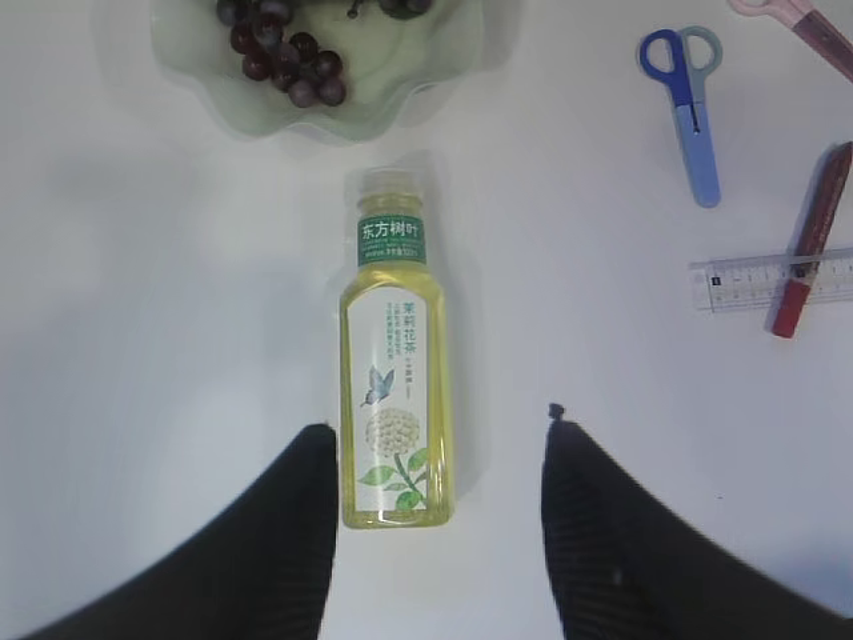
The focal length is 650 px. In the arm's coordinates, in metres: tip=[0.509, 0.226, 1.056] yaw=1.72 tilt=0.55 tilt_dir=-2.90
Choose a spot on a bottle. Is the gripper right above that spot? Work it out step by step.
Bottle: at (395, 376)
Going straight down, the gripper lands at: (459, 433)
Error right in the image ≈ -0.035 m
Error up in the image ≈ 0.032 m
Image right, in the arm's axes = (cos(yaw), sin(yaw)) = (cos(1.72), sin(1.72)) = (-0.149, 0.989)
Image up, in the arm's axes = (-sin(yaw), cos(yaw)) = (-0.989, -0.149)
Move = error right · image right + error up · image up = -0.035 · (-0.149, 0.989) + 0.032 · (-0.989, -0.149) = (-0.026, -0.039) m
Goal = tip + move = (0.509, 0.226) + (-0.026, -0.039) = (0.483, 0.187) m
Length of the move = √((-0.026)² + (-0.039)²) = 0.047 m
Lined up (within 0.02 m)? 0.047 ≥ 0.02, so no
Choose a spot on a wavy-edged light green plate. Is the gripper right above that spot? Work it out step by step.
Wavy-edged light green plate: at (395, 59)
Going straight down, the gripper lands at: (459, 433)
Error right in the image ≈ -0.044 m
Error up in the image ≈ 0.251 m
Image right, in the arm's axes = (cos(yaw), sin(yaw)) = (cos(1.72), sin(1.72)) = (-0.149, 0.989)
Image up, in the arm's axes = (-sin(yaw), cos(yaw)) = (-0.989, -0.149)
Move = error right · image right + error up · image up = -0.044 · (-0.149, 0.989) + 0.251 · (-0.989, -0.149) = (-0.242, -0.081) m
Goal = tip + move = (0.509, 0.226) + (-0.242, -0.081) = (0.267, 0.145) m
Length of the move = √((-0.242)² + (-0.081)²) = 0.255 m
Lined up (within 0.02 m)? 0.255 ≥ 0.02, so no
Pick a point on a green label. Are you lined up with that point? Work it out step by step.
Green label: at (387, 236)
Going straight down, the gripper lands at: (459, 433)
Error right in the image ≈ -0.042 m
Error up in the image ≈ 0.113 m
Image right, in the arm's axes = (cos(yaw), sin(yaw)) = (cos(1.72), sin(1.72)) = (-0.149, 0.989)
Image up, in the arm's axes = (-sin(yaw), cos(yaw)) = (-0.989, -0.149)
Move = error right · image right + error up · image up = -0.042 · (-0.149, 0.989) + 0.113 · (-0.989, -0.149) = (-0.105, -0.058) m
Goal = tip + move = (0.509, 0.226) + (-0.105, -0.058) = (0.404, 0.168) m
Length of the move = √((-0.105)² + (-0.058)²) = 0.120 m
Lined up (within 0.02 m)? 0.120 ≥ 0.02, so no
